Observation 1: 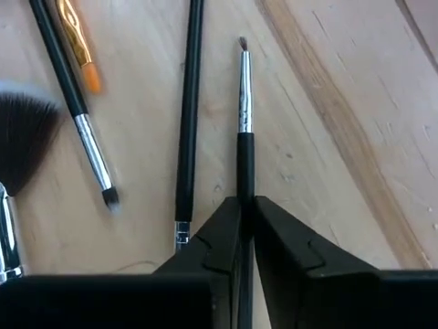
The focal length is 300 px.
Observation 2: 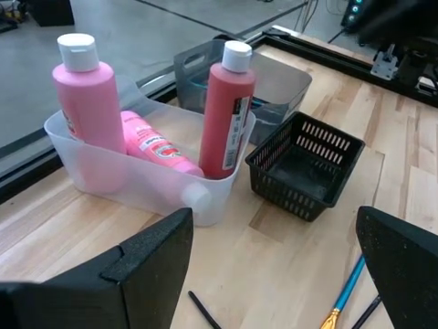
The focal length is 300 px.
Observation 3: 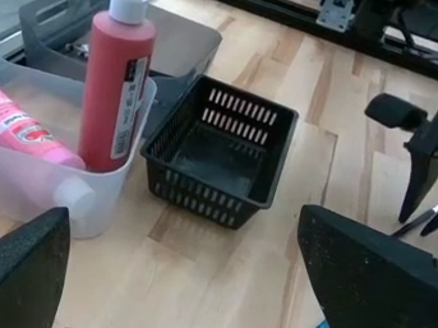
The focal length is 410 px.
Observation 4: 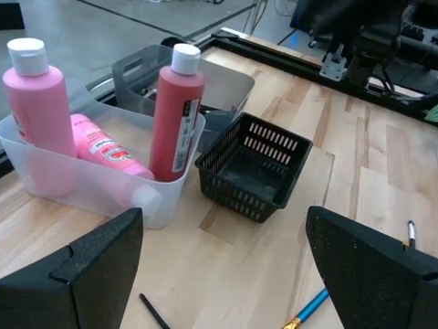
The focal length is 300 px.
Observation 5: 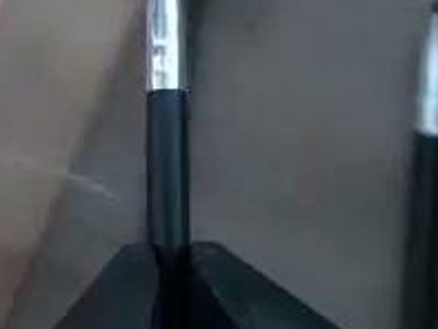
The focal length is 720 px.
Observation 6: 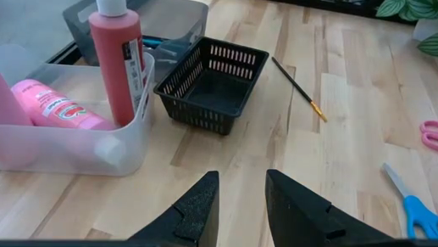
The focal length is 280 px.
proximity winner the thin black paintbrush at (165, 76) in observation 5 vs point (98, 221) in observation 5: The thin black paintbrush at (165, 76) in observation 5
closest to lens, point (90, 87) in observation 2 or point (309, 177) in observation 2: Point (90, 87) in observation 2
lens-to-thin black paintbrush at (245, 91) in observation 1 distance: 11.2 cm
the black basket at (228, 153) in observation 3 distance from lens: 43.8 cm
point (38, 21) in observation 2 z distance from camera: 258.7 cm
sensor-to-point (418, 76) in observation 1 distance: 10.9 cm
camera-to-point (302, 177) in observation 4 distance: 44.2 cm
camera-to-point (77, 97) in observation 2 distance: 26.0 cm
